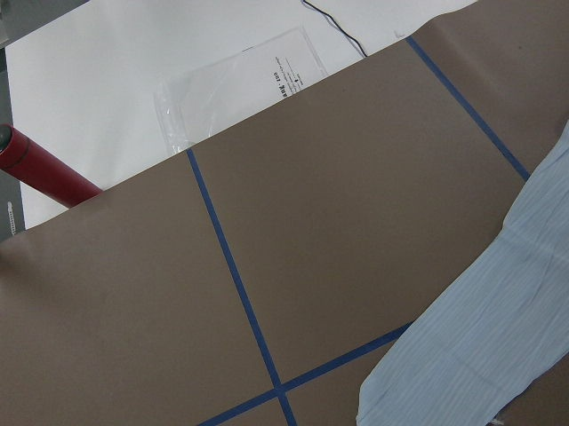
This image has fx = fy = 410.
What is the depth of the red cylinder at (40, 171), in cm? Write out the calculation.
Physical span ≈ 5.5 cm
Edges: (32, 185), (52, 155)
Span in pixels = √((52 − 32)² + (185 − 155)²) = 36 px
Depth = focal length × physical span ÷ span in pixels = 410 × 5.5 ÷ 36 = 62.6 cm
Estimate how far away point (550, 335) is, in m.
0.460
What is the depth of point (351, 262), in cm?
54.6
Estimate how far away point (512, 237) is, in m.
0.511
